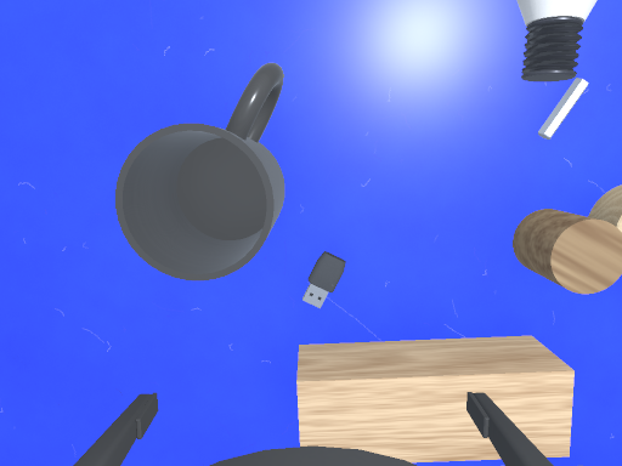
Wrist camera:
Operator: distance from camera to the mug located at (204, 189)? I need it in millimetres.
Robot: Approximately 261 mm.
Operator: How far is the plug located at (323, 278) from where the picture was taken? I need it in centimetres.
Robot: Approximately 26.5 cm.
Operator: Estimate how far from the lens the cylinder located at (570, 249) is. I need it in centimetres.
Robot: Approximately 22.6 cm.
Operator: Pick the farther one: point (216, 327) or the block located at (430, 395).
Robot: Point (216, 327).
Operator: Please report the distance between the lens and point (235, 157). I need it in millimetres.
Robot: Approximately 258 mm.
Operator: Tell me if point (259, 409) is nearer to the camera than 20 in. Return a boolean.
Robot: True
